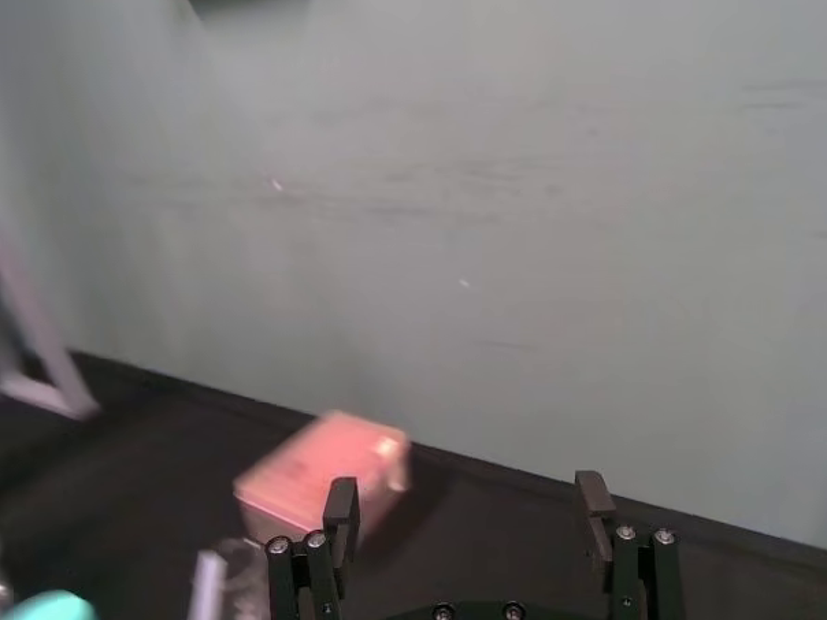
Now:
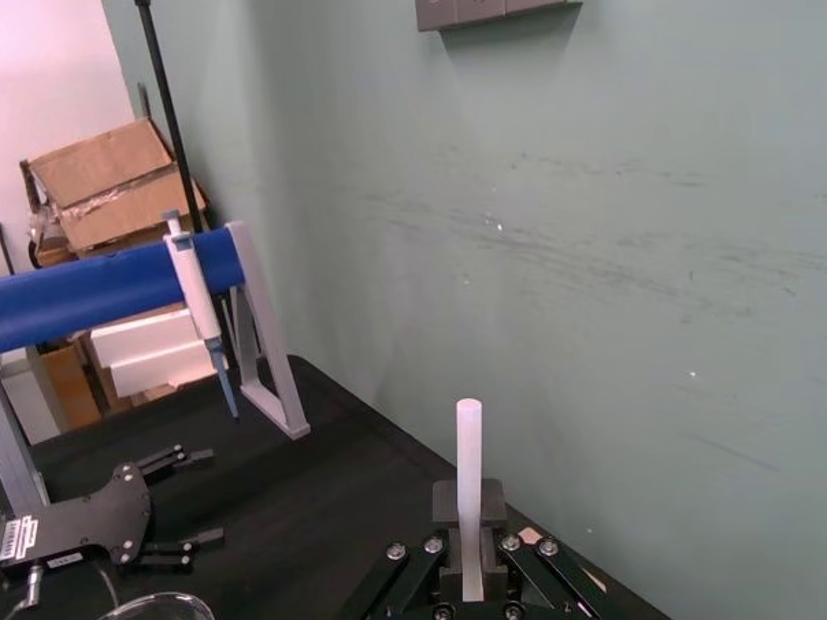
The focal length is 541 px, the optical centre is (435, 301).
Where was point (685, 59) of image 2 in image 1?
[411, 5]
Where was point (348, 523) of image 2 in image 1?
[153, 469]
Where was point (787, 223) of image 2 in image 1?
[508, 135]
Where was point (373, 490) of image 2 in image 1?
[177, 437]
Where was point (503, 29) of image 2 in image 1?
out of view
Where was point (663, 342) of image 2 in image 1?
[436, 261]
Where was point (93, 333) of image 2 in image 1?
out of view
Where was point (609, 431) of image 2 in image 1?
[408, 359]
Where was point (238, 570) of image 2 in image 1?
[22, 542]
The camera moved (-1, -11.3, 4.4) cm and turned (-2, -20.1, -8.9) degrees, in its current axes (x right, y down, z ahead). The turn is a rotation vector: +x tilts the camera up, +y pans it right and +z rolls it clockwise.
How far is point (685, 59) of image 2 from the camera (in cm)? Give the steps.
In image 1: (411, 5)
Lens distortion: small
Corrected for the turn = (411, 5) rotated by (2, 20.1, 8.9) degrees = (660, -25)
Disparity in y = -25 - 59 = -84 px
Pixels from centre = -25 - 301 = -326 px
Depth = (focal length * move down - pixels from centre * move ahead) / disparity = (541 * (-11.3) - (-326) * 4.4) / (-84) = (-6113.3 - (-1434.4)) / (-84) = -4678.9 / (-84) = 55.7 cm
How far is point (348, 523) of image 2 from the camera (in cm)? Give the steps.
In image 1: (153, 469)
Lens distortion: small
Corrected for the turn = (153, 469) rotated by (2, 20.1, 8.9) degrees = (347, 405)
Disparity in y = 405 - 523 = -118 px
Pixels from centre = 405 - 301 = 104 px
Depth = (focal length * move down - pixels from centre * move ahead) / disparity = (541 * (-11.3) - 104 * 4.4) / (-118) = (-6113.3 - 457.6) / (-118) = -6570.9 / (-118) = 55.7 cm
